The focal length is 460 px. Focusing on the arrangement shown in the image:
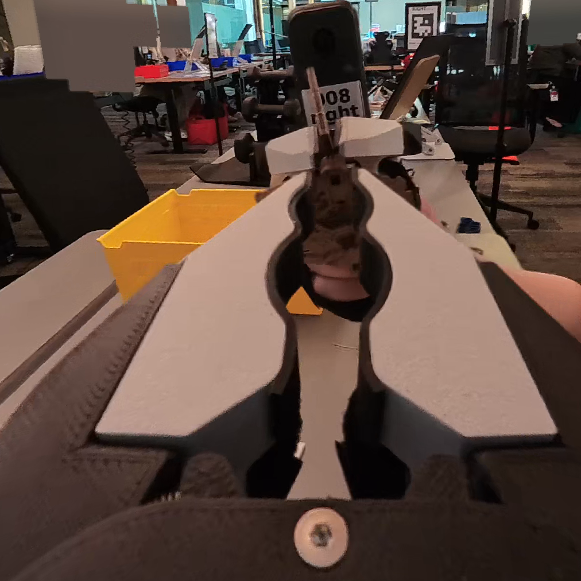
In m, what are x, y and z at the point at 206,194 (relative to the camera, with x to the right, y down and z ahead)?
(-0.131, -0.164, 0.754)

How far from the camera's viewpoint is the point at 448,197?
3.419ft

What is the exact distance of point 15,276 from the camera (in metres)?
2.30

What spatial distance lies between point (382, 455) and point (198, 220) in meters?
0.52

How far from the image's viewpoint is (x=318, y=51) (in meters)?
0.27

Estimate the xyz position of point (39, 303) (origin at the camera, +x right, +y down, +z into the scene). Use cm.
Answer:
(-33.6, 0.7, 68.2)

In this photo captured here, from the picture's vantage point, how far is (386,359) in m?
0.08

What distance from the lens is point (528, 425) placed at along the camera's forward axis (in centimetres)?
6.6

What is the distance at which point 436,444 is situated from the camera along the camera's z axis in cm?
6.8

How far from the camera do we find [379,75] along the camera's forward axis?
3.85m

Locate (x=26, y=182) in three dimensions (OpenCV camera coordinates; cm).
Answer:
(-50.6, -22.3, 93.4)

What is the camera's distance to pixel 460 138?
2.14 m

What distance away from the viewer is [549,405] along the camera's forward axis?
0.07 metres
